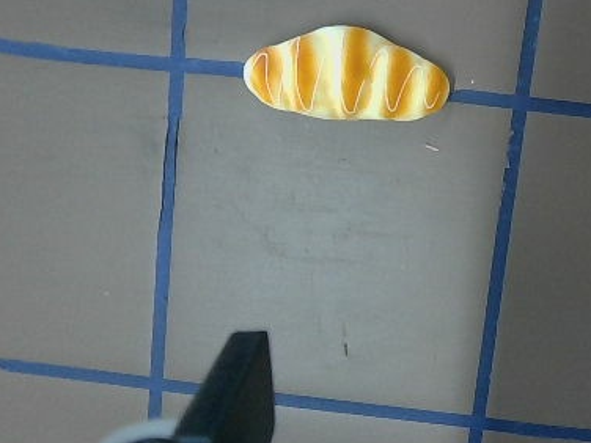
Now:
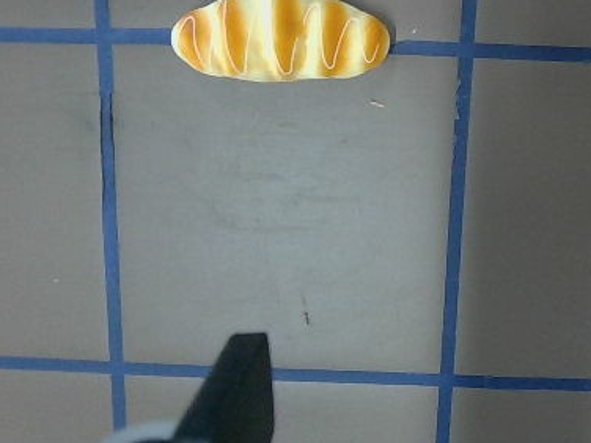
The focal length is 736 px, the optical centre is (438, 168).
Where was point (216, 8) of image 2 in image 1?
[289, 47]
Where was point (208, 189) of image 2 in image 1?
[262, 217]
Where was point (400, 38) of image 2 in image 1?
[458, 87]
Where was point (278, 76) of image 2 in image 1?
[342, 114]
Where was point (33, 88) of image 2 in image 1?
[106, 109]
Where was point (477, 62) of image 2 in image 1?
[529, 115]
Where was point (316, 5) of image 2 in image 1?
[384, 51]
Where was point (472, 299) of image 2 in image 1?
[507, 344]
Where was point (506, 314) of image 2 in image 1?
[540, 362]
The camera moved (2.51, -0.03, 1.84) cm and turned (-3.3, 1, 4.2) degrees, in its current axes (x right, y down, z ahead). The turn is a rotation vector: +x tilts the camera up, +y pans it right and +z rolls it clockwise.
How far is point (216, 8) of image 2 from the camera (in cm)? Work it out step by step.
Same point in image 1: (289, 47)
Lens distortion: small
Without the rotation = (289, 47) rotated by (3.3, -1, -4.2) degrees = (264, 14)
Disparity in x = 264 - 216 = 48 px
Pixels from centre = 264 - 438 = -174 px
Depth = (focal length × move right - pixels from centre × move ahead) / disparity = (736 × 2.51 - (-174) × 1.84) / 48 = (1847.36 - (-320.16)) / 48 = 2167.52 / 48 = 45.2 cm
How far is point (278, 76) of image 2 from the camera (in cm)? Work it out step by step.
Same point in image 1: (342, 114)
Lens distortion: small
Without the rotation = (342, 114) rotated by (3.3, -1, -4.2) degrees = (323, 79)
Disparity in x = 323 - 278 = 45 px
Pixels from centre = 323 - 438 = -115 px
Depth = (focal length × move right - pixels from centre × move ahead) / disparity = (736 × 2.51 - (-115) × 1.84) / 45 = (1847.36 - (-211.6)) / 45 = 2058.96 / 45 = 45.8 cm
